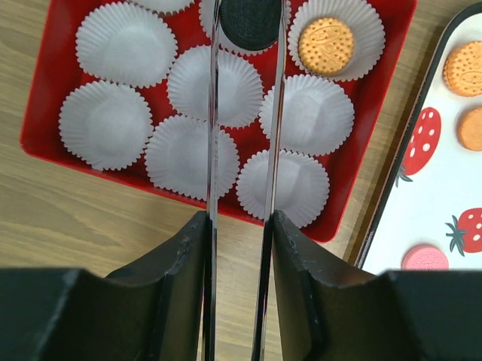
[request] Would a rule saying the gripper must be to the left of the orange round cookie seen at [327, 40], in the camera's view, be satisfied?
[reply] yes
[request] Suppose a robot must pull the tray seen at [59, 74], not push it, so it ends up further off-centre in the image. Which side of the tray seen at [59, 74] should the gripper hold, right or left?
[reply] left
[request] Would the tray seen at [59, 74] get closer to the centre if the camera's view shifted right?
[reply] no
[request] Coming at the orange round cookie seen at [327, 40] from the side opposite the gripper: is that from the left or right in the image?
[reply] right
